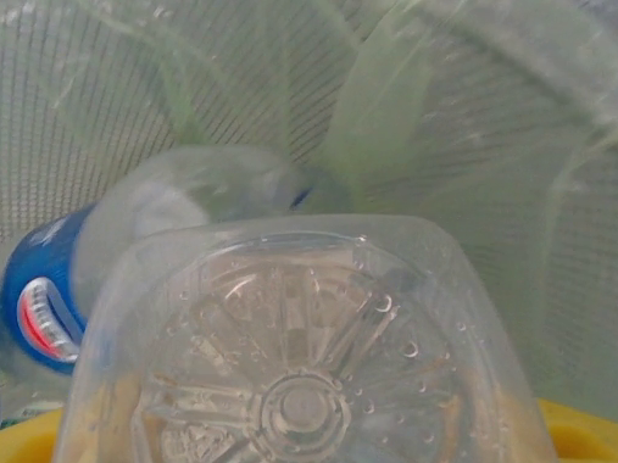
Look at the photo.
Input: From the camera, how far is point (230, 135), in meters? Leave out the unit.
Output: 0.179
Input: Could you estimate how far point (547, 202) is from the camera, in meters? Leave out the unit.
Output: 0.108
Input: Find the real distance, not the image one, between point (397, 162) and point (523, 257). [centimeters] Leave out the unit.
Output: 4.4
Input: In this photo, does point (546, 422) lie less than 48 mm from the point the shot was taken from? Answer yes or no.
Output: no
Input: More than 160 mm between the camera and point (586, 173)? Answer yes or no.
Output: no
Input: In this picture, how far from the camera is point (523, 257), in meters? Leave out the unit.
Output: 0.125
